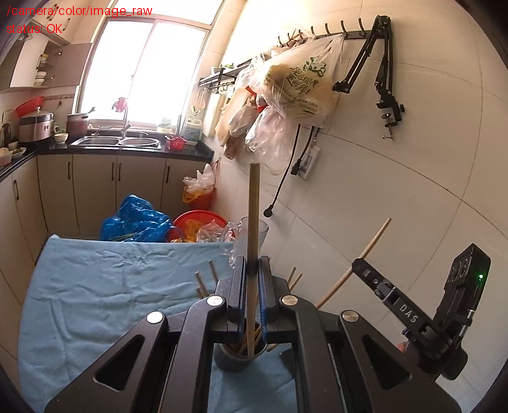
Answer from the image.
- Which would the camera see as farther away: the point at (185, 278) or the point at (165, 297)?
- the point at (185, 278)
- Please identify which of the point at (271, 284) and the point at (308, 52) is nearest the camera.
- the point at (271, 284)
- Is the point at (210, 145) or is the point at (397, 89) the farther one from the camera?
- the point at (210, 145)
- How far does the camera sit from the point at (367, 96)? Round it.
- about 42cm
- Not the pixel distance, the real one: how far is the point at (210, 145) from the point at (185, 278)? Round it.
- about 122cm
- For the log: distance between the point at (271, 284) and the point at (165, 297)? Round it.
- about 40cm
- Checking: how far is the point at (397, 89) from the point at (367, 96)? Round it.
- about 10cm
